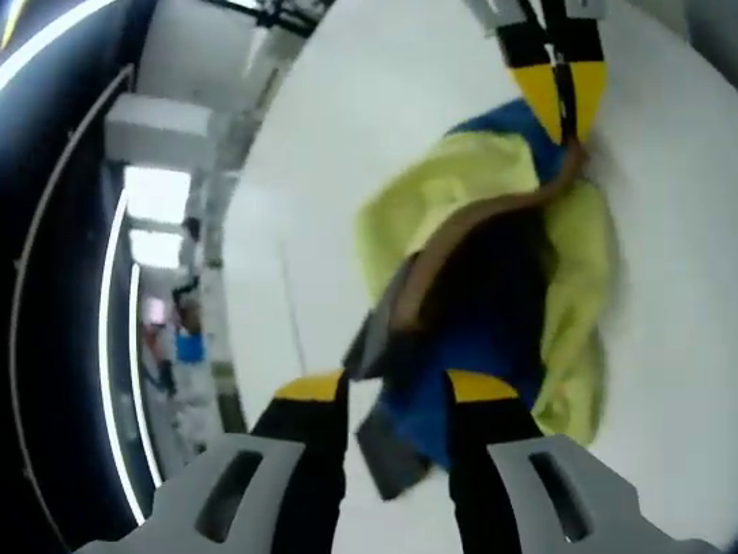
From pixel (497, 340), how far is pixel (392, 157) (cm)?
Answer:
It comes to 21.5 cm.
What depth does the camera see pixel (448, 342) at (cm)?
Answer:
Around 15.5 cm.
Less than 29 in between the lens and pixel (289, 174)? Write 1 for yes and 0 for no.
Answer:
1
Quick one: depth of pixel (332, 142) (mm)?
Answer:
It's 383 mm away.
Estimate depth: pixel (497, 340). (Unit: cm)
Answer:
Around 13.5 cm.
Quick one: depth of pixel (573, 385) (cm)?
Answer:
Around 12.0 cm.
